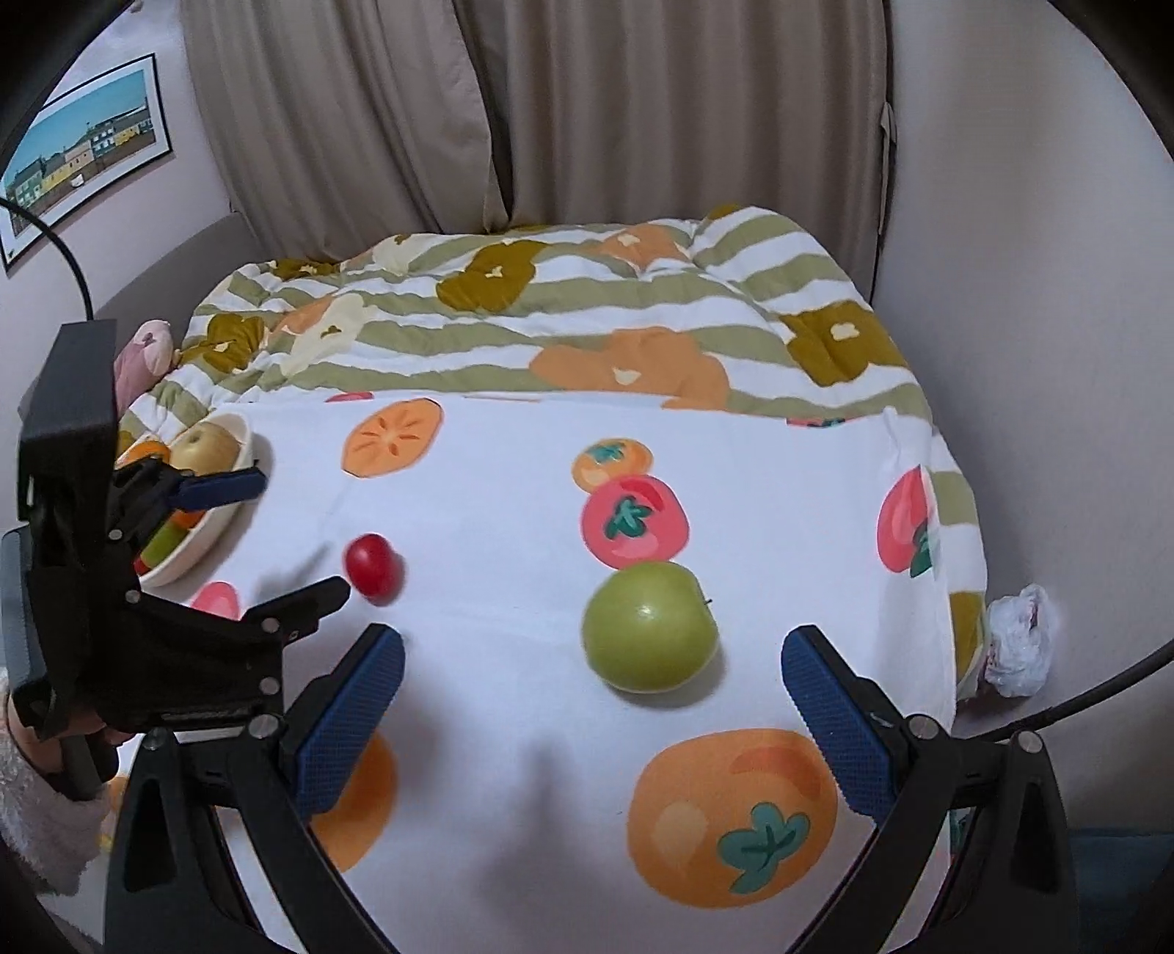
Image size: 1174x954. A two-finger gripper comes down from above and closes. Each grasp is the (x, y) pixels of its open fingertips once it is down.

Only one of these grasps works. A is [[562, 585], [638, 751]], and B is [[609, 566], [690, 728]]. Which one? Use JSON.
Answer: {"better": "B", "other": "slips"}

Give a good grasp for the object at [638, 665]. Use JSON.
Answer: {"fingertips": [[558, 638], [737, 642]]}

